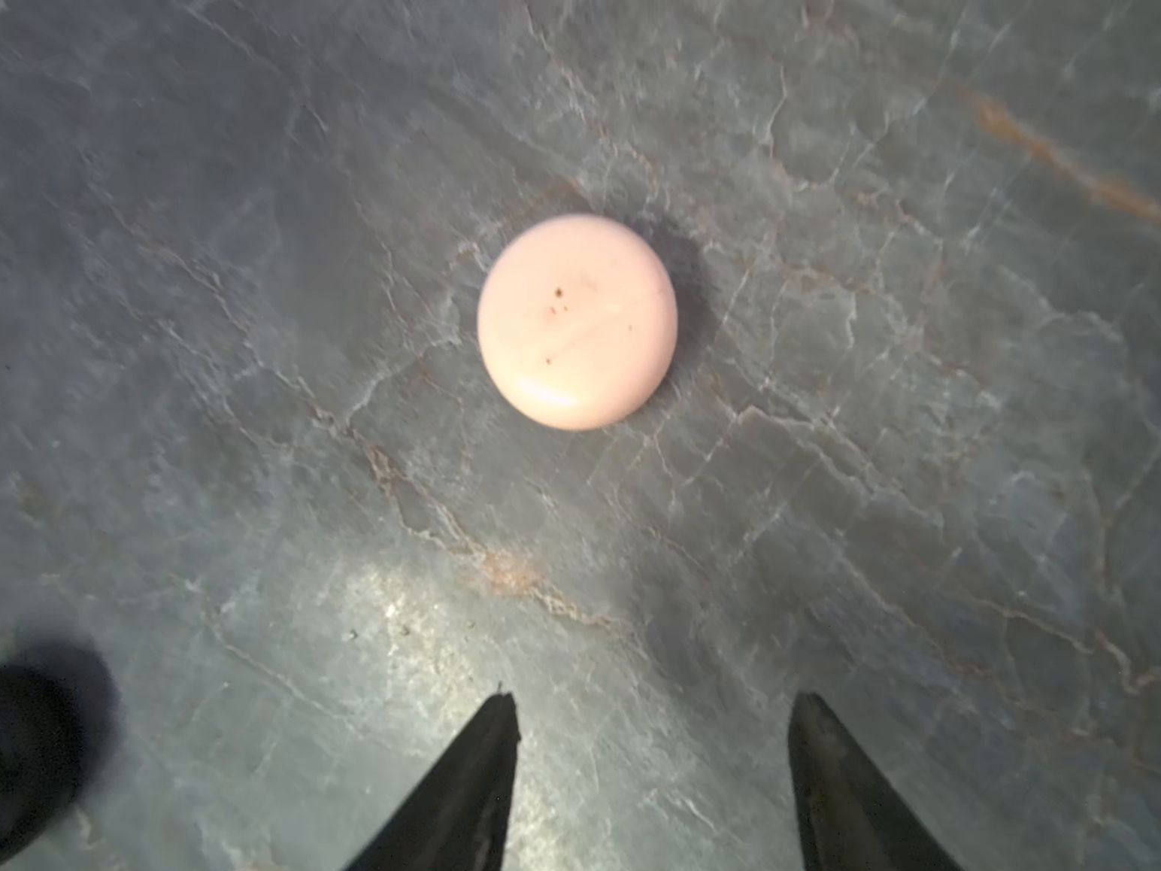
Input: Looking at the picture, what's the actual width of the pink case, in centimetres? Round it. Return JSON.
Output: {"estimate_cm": 5}
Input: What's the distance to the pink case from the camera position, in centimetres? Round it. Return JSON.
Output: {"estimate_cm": 12}
